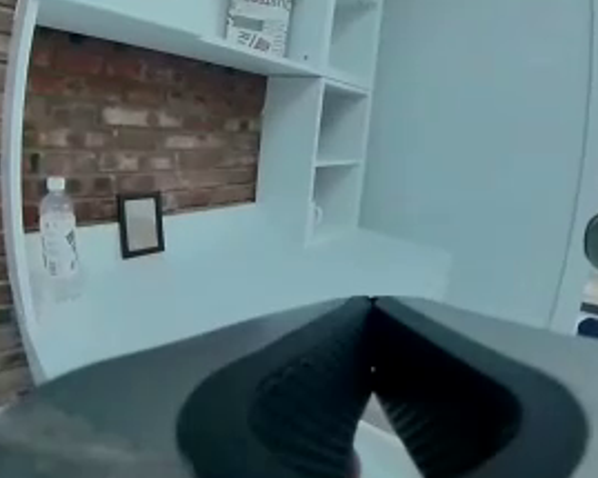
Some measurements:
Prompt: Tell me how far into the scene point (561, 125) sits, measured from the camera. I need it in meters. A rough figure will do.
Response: 0.90 m

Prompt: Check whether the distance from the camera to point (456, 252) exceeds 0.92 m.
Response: yep

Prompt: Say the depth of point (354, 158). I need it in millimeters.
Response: 1114 mm

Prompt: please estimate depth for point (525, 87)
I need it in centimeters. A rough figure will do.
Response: 93 cm

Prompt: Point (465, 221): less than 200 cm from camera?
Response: yep

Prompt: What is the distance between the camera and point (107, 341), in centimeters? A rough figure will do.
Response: 55 cm

